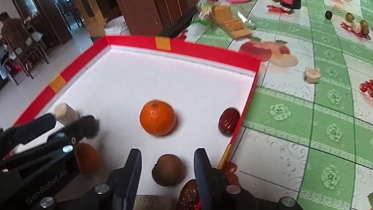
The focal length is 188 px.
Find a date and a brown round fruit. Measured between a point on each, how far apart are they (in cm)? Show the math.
Date: pixel (188, 199), depth ≈ 12.1 cm
Brown round fruit: pixel (169, 170), depth ≈ 13.4 cm
Difference across the image ≈ 2.3 cm
Depth difference = 13.4 − 12.1 = 1.3 cm
Straight-line distance = √(difference across the image² + depth difference²) = √(2.3² + 1.3²) = 2.6 cm
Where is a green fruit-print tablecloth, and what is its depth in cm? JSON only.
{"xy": [321, 135], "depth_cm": 13.4}
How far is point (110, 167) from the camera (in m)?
0.165
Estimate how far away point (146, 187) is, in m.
0.146
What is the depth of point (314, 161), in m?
0.121
